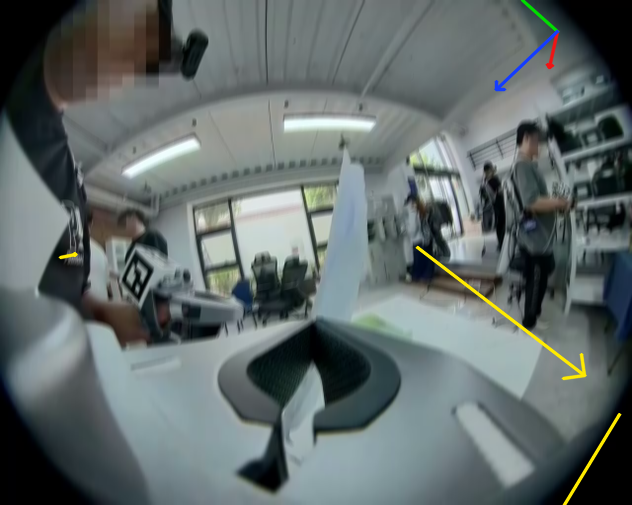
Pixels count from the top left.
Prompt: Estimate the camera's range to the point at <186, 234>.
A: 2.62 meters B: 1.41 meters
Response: A

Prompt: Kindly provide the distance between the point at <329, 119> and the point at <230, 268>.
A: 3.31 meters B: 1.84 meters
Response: A

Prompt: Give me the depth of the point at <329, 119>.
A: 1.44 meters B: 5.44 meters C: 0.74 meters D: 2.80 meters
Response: A

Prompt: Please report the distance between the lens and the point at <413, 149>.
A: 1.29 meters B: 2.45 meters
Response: B

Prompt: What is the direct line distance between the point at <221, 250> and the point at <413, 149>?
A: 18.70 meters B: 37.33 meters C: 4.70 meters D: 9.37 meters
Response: C

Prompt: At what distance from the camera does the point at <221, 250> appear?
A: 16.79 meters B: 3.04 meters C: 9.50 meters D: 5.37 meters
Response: B

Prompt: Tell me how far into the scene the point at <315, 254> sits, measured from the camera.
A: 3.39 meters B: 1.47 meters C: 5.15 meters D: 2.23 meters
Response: A

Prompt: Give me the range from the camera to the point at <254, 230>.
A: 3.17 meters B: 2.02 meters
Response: A

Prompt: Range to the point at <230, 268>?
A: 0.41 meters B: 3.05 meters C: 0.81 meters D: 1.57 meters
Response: B

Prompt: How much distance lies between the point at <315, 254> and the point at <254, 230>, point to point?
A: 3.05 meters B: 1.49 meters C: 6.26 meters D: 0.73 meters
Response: B

